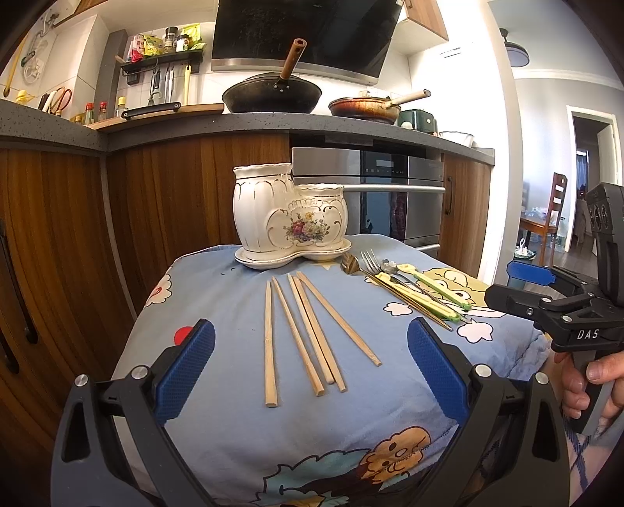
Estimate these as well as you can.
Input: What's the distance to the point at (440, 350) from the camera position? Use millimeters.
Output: Depth: 80 millimeters.
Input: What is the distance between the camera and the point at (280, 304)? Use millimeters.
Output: Roughly 257 millimeters from the viewpoint.
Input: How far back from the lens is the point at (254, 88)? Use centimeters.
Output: The camera is 60.6 centimeters from the point at (254, 88).
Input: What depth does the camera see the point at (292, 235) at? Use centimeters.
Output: The depth is 34.0 centimeters.
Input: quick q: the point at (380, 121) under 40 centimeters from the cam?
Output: No
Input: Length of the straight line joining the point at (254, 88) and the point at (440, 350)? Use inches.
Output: Roughly 31.5 inches.
